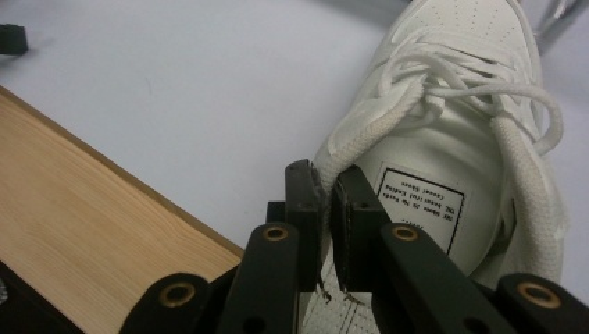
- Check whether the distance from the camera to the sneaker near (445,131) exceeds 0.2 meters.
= no
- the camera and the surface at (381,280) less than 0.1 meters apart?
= yes
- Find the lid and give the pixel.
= no lid visible
